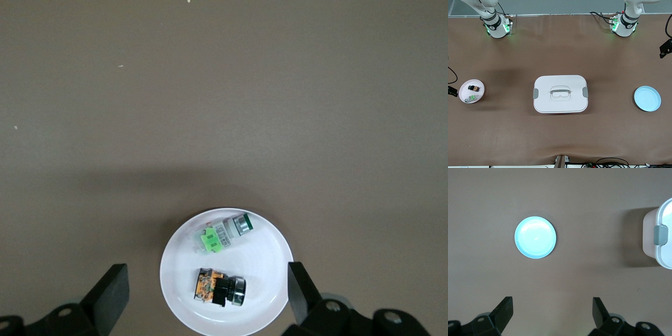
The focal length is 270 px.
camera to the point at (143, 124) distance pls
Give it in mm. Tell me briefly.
374 millimeters.
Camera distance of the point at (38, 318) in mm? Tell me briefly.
384 millimeters from the camera.
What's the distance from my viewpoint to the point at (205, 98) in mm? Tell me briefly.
375 millimeters or so.
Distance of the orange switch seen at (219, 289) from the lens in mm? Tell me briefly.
Close to 359 millimeters.
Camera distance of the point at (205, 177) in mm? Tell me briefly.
I'd estimate 380 millimeters.
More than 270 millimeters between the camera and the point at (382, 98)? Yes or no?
yes
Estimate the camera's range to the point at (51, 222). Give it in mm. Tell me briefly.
It's 378 millimeters away.
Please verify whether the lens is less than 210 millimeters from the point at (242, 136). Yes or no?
no
